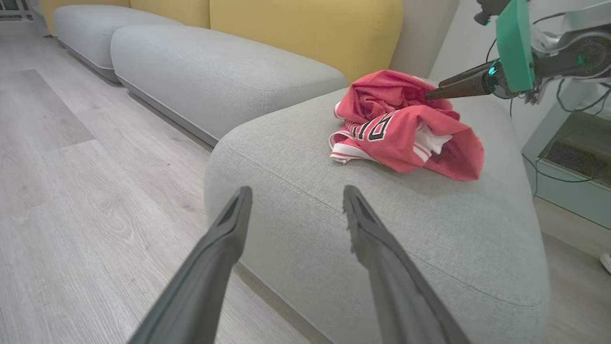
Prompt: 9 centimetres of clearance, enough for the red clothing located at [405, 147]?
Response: no

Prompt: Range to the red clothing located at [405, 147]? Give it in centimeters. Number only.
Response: 29.6

